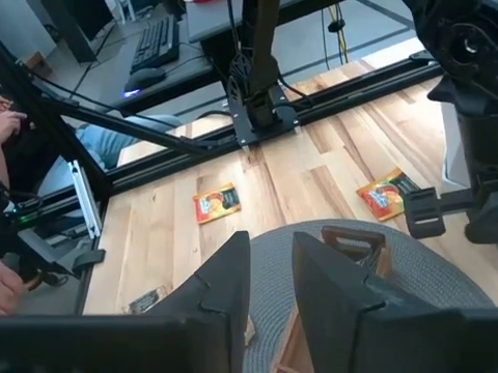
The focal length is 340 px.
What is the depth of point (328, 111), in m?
0.657
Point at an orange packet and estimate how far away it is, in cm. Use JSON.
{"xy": [217, 202], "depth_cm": 58.3}
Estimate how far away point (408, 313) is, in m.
0.058
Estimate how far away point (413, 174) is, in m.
0.488
